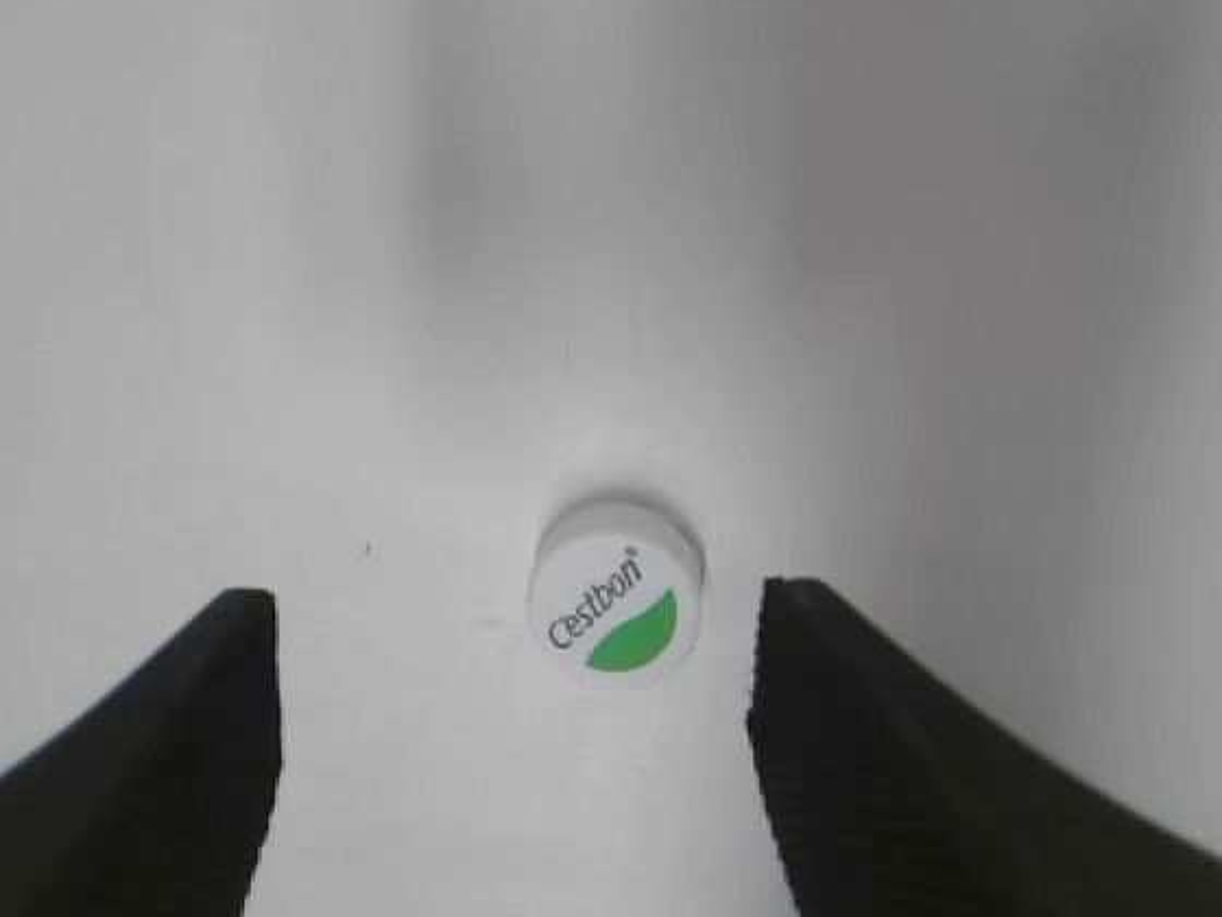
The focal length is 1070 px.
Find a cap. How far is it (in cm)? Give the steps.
Position in the image: (616, 590)
Edge pixels: (607, 676), (627, 494)
Apparent span = sqrt((627 - 607)^2 + (676 - 494)^2) = 183 px
Physical span: about 3.3 cm
Depth = focal length * physical span / apparent span = 1070 * 3.3 / 183 = 19.3 cm
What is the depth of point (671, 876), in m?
0.218
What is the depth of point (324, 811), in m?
0.226
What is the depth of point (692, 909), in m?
0.219
